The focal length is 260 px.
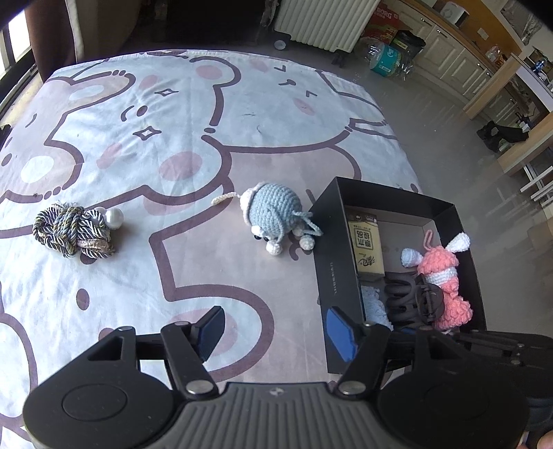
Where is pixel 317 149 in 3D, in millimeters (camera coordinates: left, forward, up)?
(-57, 331, 141)

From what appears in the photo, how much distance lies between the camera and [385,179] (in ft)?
1.162

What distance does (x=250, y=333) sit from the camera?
21.7cm

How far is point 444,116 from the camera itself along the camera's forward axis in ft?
3.499

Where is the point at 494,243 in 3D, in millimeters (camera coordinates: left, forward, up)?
(-847, 729, 33)

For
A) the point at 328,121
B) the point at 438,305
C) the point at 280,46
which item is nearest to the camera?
the point at 438,305

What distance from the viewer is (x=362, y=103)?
437mm

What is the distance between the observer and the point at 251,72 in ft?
1.227

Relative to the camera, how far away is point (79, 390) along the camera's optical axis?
0.154ft

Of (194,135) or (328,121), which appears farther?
(328,121)

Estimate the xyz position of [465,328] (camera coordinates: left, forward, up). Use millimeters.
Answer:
(-237, 247, -96)

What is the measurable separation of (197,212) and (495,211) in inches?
48.61

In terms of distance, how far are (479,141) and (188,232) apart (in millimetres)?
1844

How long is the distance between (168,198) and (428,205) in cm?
30.5

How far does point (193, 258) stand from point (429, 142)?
1.020m

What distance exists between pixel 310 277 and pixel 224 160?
6.42 inches

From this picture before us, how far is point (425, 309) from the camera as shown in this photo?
22.7 cm

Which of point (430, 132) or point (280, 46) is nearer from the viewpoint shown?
point (280, 46)

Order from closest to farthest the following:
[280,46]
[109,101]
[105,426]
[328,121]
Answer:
[105,426], [109,101], [328,121], [280,46]

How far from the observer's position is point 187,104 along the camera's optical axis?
1.000ft

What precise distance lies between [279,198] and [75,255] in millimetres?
203

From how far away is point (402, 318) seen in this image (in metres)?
0.236

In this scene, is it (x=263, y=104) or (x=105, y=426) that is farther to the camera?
(x=263, y=104)
